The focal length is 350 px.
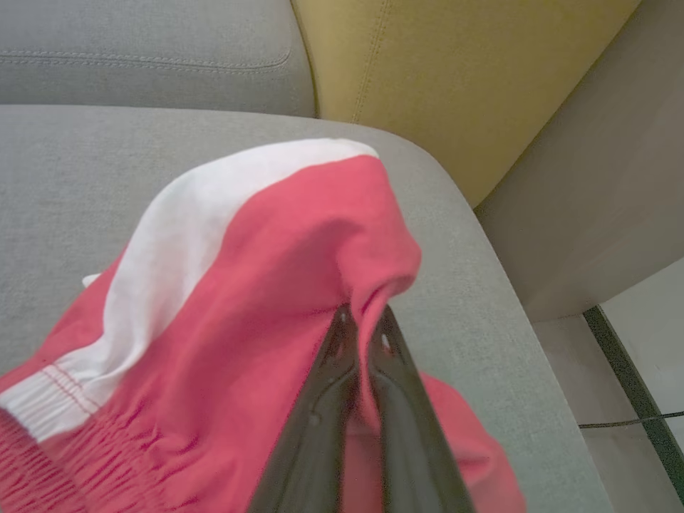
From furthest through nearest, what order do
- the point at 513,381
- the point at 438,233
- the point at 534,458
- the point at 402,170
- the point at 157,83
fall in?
the point at 157,83, the point at 402,170, the point at 438,233, the point at 513,381, the point at 534,458

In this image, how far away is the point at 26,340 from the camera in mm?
162

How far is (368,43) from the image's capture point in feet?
1.25

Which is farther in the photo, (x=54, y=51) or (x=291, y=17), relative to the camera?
(x=291, y=17)

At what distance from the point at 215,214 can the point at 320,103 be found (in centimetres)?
40.2

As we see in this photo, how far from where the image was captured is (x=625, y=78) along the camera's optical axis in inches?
15.81

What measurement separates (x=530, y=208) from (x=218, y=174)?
1.792ft

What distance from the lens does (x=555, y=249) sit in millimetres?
523

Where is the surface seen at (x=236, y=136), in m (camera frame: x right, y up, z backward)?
(-0.086, 0.098, -0.299)

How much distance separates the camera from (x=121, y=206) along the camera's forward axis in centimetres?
22.0

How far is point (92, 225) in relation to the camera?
8.16 inches

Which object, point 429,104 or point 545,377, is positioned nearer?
point 545,377

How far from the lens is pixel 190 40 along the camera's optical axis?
0.40 meters

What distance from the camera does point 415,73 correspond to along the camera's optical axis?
0.38 meters

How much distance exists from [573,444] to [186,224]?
0.25m

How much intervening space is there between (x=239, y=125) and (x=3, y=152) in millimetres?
158

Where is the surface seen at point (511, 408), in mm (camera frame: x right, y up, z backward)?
(105, -94, -203)

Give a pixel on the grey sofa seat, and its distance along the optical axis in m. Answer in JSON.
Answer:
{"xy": [9, 214], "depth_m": 0.200}
